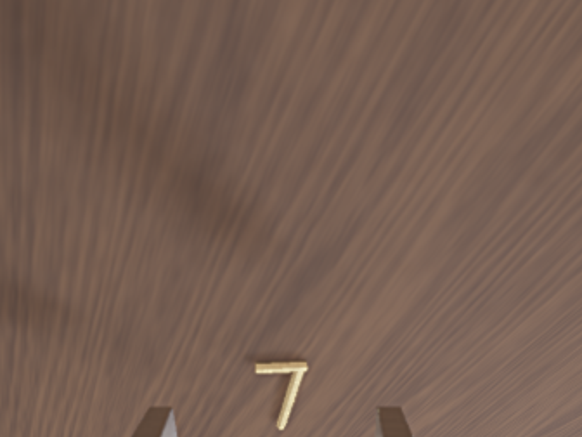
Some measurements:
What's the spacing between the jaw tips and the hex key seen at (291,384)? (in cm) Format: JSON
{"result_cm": 2.7}
